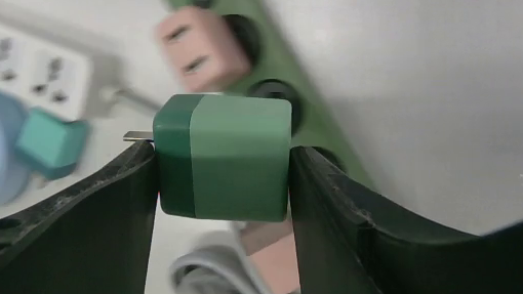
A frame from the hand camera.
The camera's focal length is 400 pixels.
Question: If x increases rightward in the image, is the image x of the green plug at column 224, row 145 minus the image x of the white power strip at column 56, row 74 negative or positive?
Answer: positive

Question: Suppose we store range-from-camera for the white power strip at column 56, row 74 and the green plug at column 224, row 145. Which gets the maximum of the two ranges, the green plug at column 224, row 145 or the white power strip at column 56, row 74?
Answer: the white power strip

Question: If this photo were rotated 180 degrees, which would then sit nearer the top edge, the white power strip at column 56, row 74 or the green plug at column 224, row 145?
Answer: the green plug

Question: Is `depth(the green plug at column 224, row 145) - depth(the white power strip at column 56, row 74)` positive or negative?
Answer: negative

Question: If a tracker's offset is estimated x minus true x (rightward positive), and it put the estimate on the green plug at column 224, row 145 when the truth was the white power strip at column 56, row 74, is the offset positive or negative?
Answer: positive

